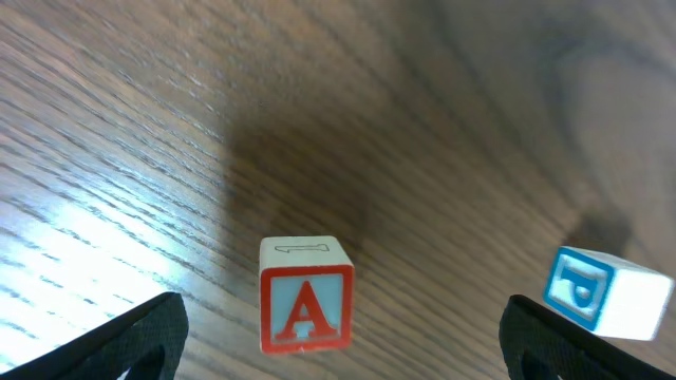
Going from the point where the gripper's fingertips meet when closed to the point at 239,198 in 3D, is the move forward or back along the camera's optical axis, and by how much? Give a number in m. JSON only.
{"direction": "forward", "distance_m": 0.035}

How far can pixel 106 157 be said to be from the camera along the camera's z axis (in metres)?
0.12

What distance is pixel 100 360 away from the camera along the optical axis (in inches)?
2.51

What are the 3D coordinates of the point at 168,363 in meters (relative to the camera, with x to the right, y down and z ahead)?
(-0.044, 0.045, 0.088)

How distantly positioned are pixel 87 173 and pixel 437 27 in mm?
141

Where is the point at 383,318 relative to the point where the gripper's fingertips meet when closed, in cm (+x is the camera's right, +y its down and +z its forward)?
(2.0, 2.4, 5.8)

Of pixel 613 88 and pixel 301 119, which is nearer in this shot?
pixel 301 119

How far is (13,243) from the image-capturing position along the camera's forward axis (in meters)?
0.12

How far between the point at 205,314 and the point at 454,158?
121mm

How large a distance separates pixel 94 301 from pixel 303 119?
0.10 metres

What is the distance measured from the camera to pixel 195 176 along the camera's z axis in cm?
12.6

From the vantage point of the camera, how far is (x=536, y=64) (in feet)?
0.49

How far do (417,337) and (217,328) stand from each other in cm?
8.9

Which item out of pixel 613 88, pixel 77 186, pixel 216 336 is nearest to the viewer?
pixel 77 186

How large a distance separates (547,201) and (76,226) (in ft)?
0.64

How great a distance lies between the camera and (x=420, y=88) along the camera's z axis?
5.48 inches

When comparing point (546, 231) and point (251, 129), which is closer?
point (251, 129)

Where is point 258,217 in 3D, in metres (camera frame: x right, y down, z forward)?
(-0.032, 0.011, 0.133)

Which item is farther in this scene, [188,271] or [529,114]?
[529,114]

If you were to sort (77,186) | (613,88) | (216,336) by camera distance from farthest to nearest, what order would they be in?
1. (613,88)
2. (216,336)
3. (77,186)

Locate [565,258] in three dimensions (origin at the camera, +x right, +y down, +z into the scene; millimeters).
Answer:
(108, 32, 163)

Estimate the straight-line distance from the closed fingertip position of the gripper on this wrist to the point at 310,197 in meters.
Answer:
0.05

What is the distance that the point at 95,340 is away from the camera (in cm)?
6.6

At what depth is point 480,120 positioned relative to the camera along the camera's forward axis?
0.483 feet

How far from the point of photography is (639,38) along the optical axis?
0.16 metres

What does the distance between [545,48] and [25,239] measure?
21.5 cm

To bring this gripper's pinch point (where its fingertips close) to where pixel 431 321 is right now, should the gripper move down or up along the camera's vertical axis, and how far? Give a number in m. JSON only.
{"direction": "down", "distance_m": 0.027}
